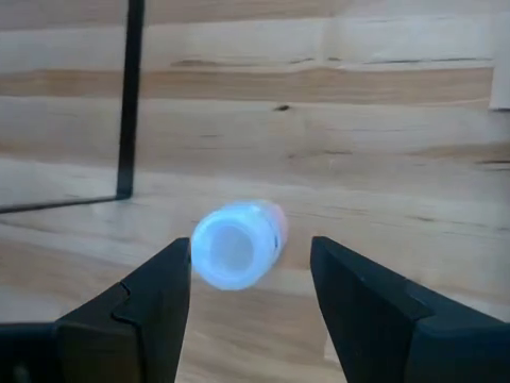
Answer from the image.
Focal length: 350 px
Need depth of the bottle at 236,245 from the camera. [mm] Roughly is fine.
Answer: Close to 132 millimeters.
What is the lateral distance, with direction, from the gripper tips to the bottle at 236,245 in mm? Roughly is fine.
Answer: Maybe 6 millimeters left.
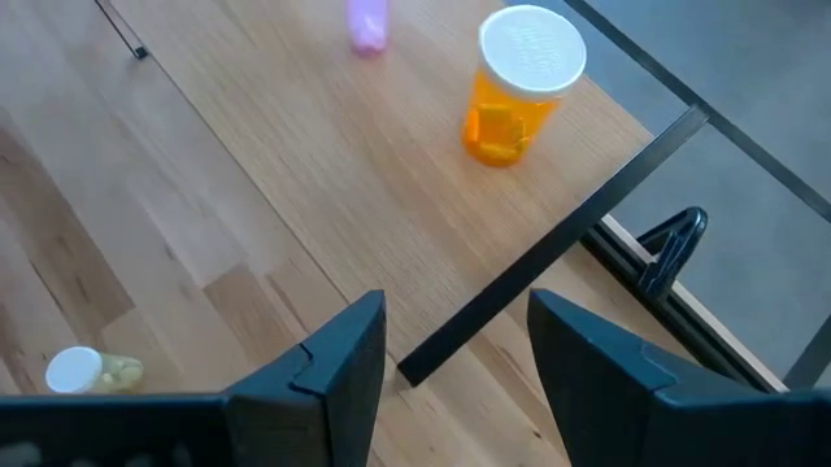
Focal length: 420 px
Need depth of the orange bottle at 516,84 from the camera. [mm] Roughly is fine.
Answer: Close to 165 millimeters.
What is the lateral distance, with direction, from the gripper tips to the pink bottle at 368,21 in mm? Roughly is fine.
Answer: Maybe 41 millimeters left.
